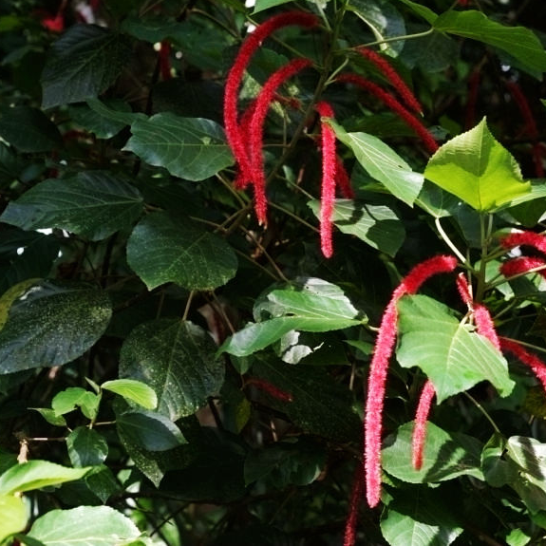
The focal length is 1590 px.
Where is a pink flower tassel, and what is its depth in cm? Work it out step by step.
Location: (383, 367)
Edge pixels: (366, 500), (421, 261)
Span in pixels = √((421 − 366)² + (500 − 261)²) = 245 px
Physical span ≈ 24.4 cm
Distance from the camera = focal length × physical span / span in pixels = 1590 × 24.4 / 245 = 158.4 cm
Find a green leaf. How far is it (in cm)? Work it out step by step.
Location: (78, 206)
Edge pixels: (2, 212), (142, 201)
Span in pixels = √((142 − 2)² + (212 − 201)²) = 140 px
Physical span ≈ 16.8 cm
Distance from the camera = focal length × physical span / span in pixels = 1590 × 16.8 / 140 = 190.8 cm
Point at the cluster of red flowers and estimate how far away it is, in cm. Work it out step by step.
Location: (259, 109)
Edge pixels: (225, 122), (422, 111)
Span in pixels = √((422 − 225)² + (122 − 111)²) = 197 px
Physical span ≈ 22.3 cm
Distance from the camera = focal length × physical span / span in pixels = 1590 × 22.3 / 197 = 180.0 cm
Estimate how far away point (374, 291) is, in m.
2.061
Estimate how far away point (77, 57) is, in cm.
217.8
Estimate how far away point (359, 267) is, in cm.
206.0
